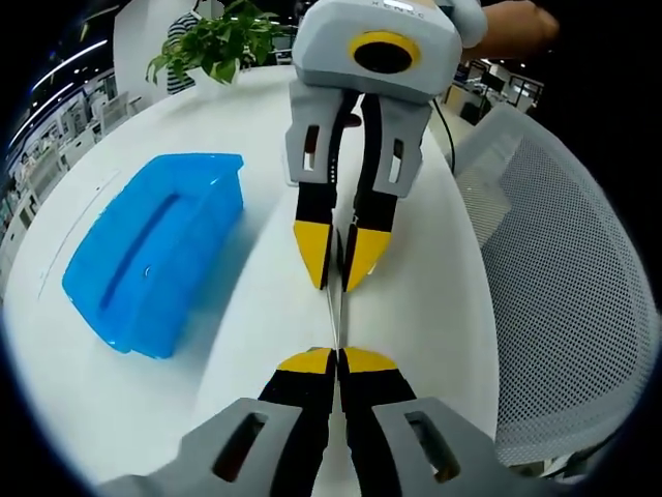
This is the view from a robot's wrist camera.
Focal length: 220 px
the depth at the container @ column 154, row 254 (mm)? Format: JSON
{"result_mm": 148}
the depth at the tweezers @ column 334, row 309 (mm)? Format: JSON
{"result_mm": 144}
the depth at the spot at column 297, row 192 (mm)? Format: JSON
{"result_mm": 216}
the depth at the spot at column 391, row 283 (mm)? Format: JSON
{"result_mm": 161}
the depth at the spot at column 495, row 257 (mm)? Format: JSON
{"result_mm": 203}
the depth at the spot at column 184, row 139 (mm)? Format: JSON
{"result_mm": 296}
